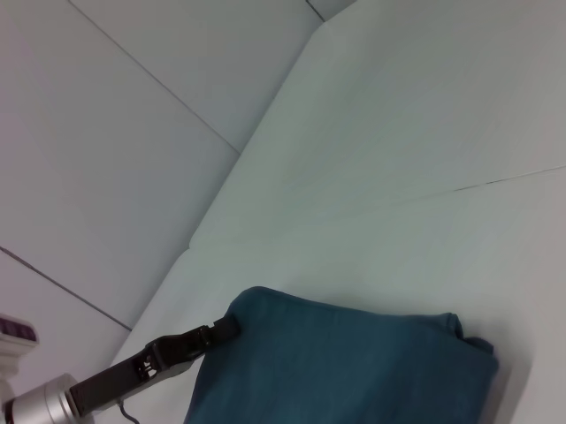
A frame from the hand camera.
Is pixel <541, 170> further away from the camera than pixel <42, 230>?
No.
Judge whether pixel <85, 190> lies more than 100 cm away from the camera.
No.
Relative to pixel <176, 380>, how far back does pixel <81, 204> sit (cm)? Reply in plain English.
The gap is 19.6 cm.
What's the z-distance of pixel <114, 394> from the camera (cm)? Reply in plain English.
I'd say 41.4 cm.
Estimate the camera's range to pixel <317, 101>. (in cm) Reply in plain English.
87.2 cm or so.
